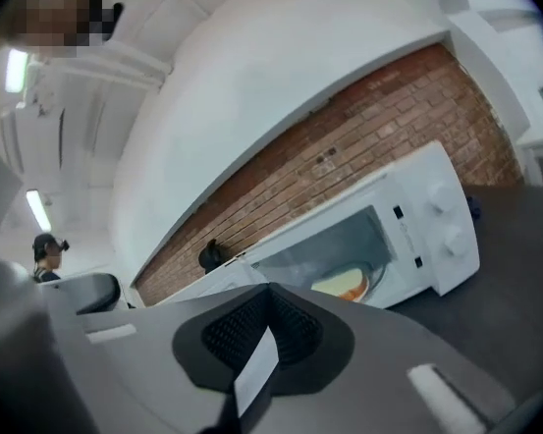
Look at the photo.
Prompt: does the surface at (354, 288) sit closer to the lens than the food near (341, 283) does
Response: Yes.

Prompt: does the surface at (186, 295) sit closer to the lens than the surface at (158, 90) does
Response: Yes.

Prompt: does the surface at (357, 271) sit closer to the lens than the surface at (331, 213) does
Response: No.

